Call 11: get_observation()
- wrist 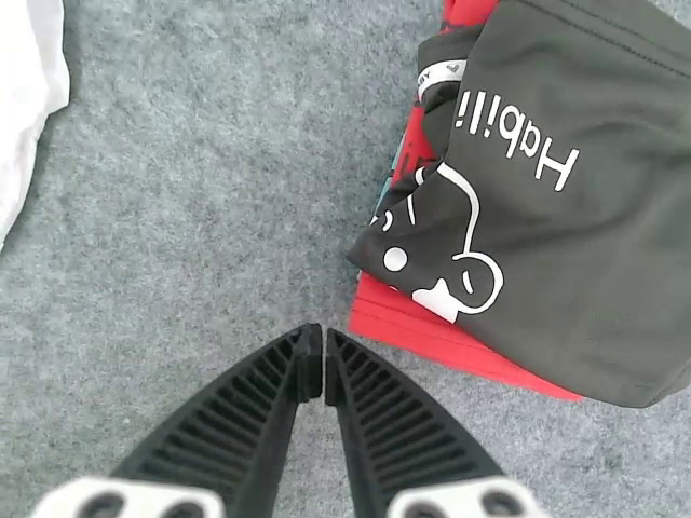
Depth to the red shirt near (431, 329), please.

The camera is 0.224 metres from the red shirt near (431, 329).

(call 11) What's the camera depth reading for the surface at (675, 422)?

About 0.316 metres.

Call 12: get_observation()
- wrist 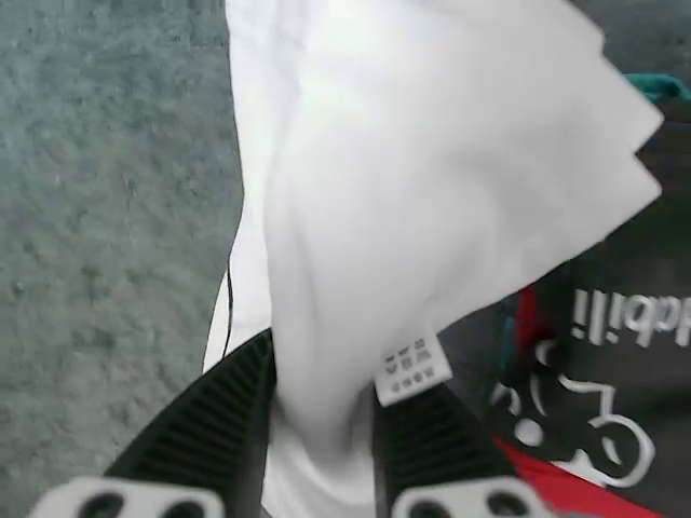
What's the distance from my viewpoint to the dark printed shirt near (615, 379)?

0.184 metres.

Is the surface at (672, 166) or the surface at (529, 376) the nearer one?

The nearer one is the surface at (672, 166).

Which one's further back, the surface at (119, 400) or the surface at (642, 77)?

Probably the surface at (119, 400).

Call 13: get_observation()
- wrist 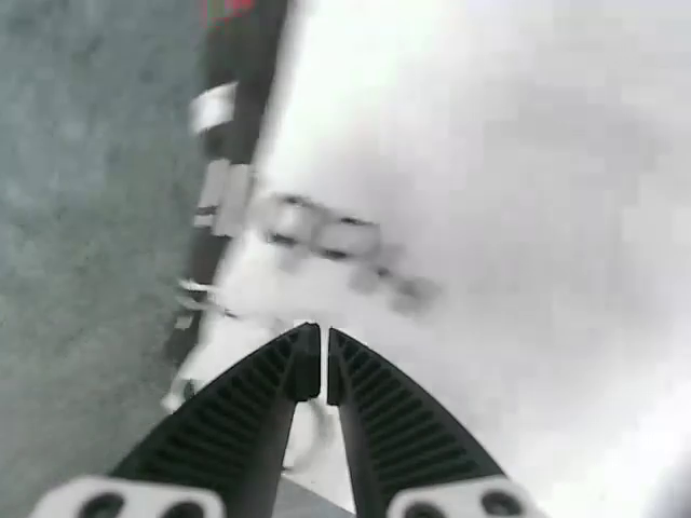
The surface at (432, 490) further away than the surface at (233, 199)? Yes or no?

No.

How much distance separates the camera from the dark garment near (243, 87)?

Looks like 0.127 metres.

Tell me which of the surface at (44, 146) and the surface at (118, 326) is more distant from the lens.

The surface at (118, 326) is more distant.

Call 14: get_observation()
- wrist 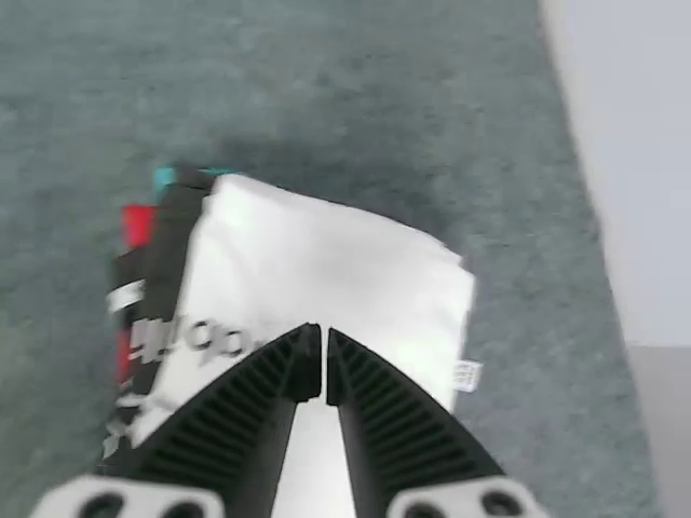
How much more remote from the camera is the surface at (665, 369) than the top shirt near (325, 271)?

I'd say 0.136 metres.

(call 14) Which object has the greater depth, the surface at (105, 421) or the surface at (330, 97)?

The surface at (330, 97).

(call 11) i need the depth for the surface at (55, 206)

Approximately 0.224 metres.

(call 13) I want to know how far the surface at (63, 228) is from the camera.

Around 0.195 metres.

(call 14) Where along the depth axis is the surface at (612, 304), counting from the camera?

0.390 metres from the camera.

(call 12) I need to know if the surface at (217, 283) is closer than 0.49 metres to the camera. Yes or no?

Yes.

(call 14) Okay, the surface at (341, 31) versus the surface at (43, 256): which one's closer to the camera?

Should be the surface at (43, 256).

